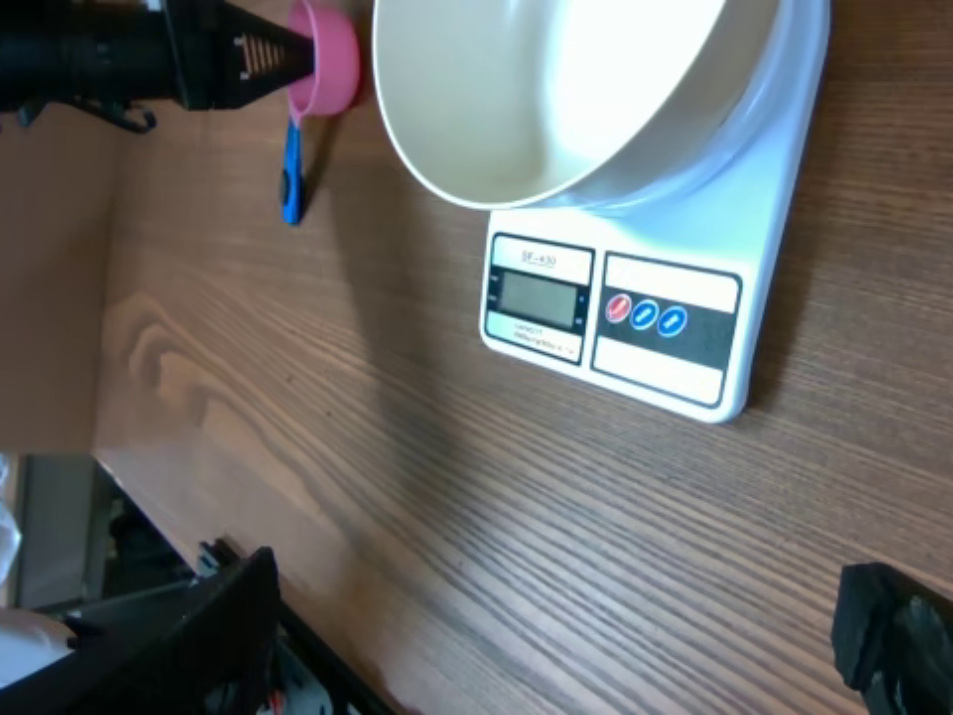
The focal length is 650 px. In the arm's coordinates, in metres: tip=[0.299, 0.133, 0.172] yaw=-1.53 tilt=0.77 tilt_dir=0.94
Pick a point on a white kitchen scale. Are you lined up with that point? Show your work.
White kitchen scale: pixel (624, 285)
Going straight down, the gripper lands at: (865, 459)
Gap right in the picture ≈ -0.095 m
Gap up in the picture ≈ 0.071 m
Picture right, in the arm's axes = (cos(yaw), sin(yaw)) = (cos(-1.53), sin(-1.53)) = (0.041, -0.999)
Picture up, in the arm's axes = (-sin(yaw), cos(yaw)) = (0.999, 0.041)
Move = gap right * picture right + gap up * picture up = -0.095 * (0.041, -0.999) + 0.071 * (0.999, 0.041) = (0.067, 0.098) m
Goal = tip + move = (0.299, 0.133) + (0.067, 0.098) = (0.366, 0.231) m
Distance to move = sqrt(0.067^2 + 0.098^2) = 0.119 m
Lined up (within 0.02 m)? 0.119 >= 0.02, so no
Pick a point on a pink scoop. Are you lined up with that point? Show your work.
Pink scoop: pixel (320, 96)
Going straight down, the gripper lands at: (865, 459)
Gap right in the picture ≈ -0.339 m
Gap up in the picture ≈ 0.219 m
Picture right, in the arm's axes = (cos(yaw), sin(yaw)) = (cos(-1.53), sin(-1.53)) = (0.041, -0.999)
Picture up, in the arm's axes = (-sin(yaw), cos(yaw)) = (0.999, 0.041)
Move = gap right * picture right + gap up * picture up = -0.339 * (0.041, -0.999) + 0.219 * (0.999, 0.041) = (0.205, 0.348) m
Goal = tip + move = (0.299, 0.133) + (0.205, 0.348) = (0.504, 0.481) m
Distance to move = sqrt(0.205^2 + 0.348^2) = 0.404 m
Lined up (within 0.02 m)? 0.404 >= 0.02, so no
